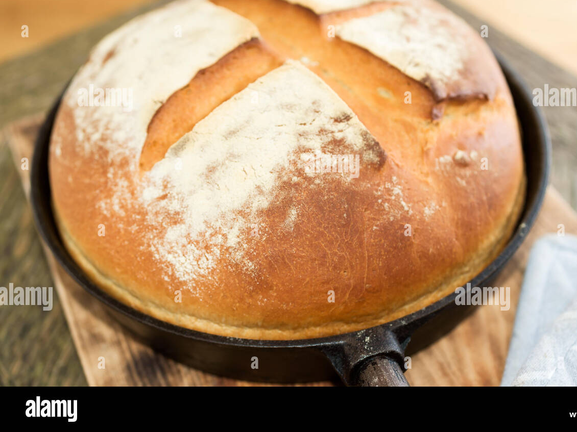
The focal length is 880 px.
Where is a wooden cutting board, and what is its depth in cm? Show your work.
Pixel: (153, 369)
Edges: (66, 309), (511, 321)
Size in the image = √((511 - 66)² + (321 - 309)²) = 445 px
Actual size ≈ 24.4 cm
Distance = focal length × actual size / size in the image = 880 × 24.4 / 445 = 48.3 cm
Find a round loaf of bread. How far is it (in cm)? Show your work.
Pixel: (288, 157)
Edges: (52, 177), (517, 137)
Size in the image = √((517 - 52)² + (177 - 137)²) = 467 px
Actual size ≈ 23.3 cm
Distance = focal length × actual size / size in the image = 880 × 23.3 / 467 = 43.9 cm
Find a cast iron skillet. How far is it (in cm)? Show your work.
Pixel: (313, 352)
Edges: (114, 316), (504, 264)
Size in the image = √((504 - 114)² + (316 - 264)²) = 393 px
Actual size ≈ 19.2 cm
Distance = focal length × actual size / size in the image = 880 × 19.2 / 393 = 43.0 cm
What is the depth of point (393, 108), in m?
0.456
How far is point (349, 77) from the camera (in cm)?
46.2
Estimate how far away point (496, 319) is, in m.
0.493
